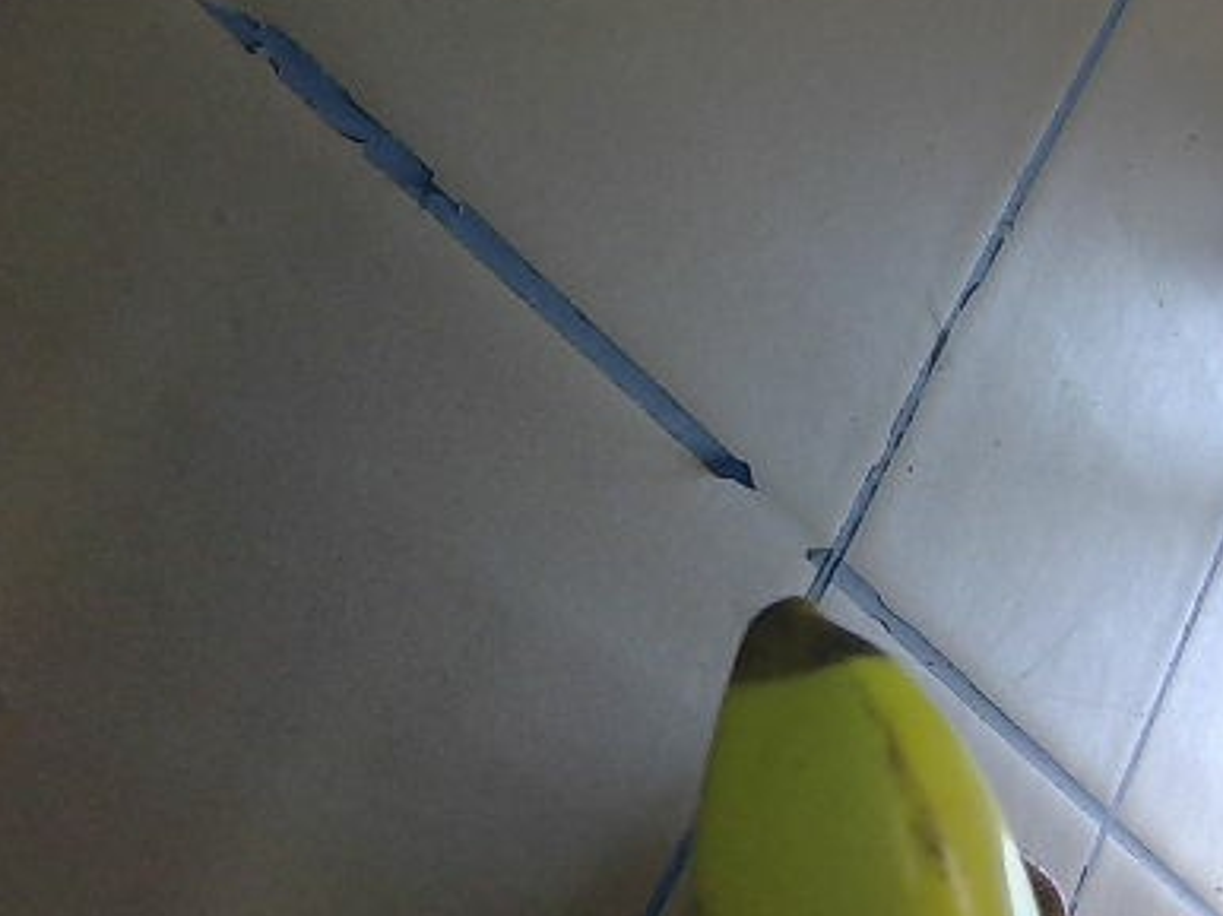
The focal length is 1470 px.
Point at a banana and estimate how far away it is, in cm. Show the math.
Position in the image: (866, 914)
Opposite edges: (701, 820), (1002, 820)
Apparent size = 1002 - 701 = 301 px
True size ≈ 3.1 cm
Depth = focal length · true size / apparent size = 1470 · 3.1 / 301 = 15.1 cm
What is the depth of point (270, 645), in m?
0.41
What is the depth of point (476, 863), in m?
0.48
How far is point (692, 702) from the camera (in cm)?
55.7
